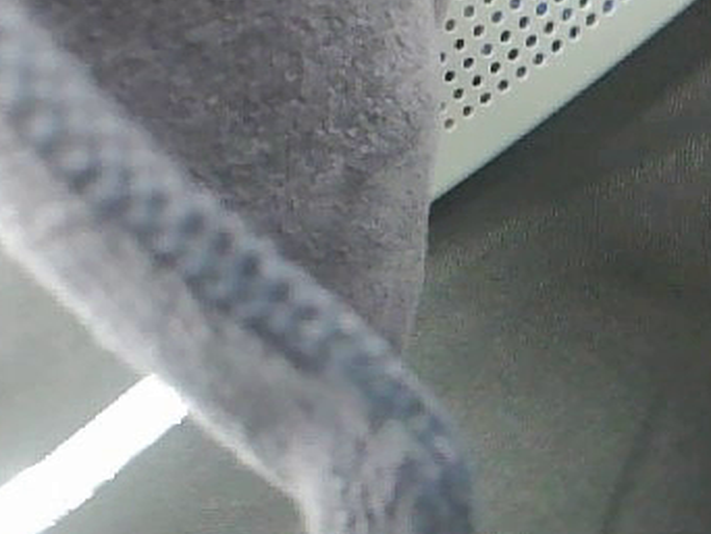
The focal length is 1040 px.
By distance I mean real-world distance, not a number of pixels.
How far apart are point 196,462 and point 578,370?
0.180 meters

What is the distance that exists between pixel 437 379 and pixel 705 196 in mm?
133

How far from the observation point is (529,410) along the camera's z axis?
0.391m

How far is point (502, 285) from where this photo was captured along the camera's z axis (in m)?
0.450

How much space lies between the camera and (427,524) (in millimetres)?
95

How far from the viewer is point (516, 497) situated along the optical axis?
0.364 m

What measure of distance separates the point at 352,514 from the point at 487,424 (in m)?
0.306

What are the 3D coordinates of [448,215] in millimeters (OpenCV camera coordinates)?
(45, -25, 507)

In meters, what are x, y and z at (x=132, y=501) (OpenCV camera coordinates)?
(-0.101, 0.106, 0.469)

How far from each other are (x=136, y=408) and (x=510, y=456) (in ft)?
0.712

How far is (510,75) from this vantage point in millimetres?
493

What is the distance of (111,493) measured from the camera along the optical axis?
1.578 feet

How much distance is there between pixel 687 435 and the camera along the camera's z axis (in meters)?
0.348

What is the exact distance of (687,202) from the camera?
0.429m

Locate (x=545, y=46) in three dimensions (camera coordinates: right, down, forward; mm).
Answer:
(90, -104, 495)

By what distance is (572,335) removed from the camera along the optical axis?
0.407 metres
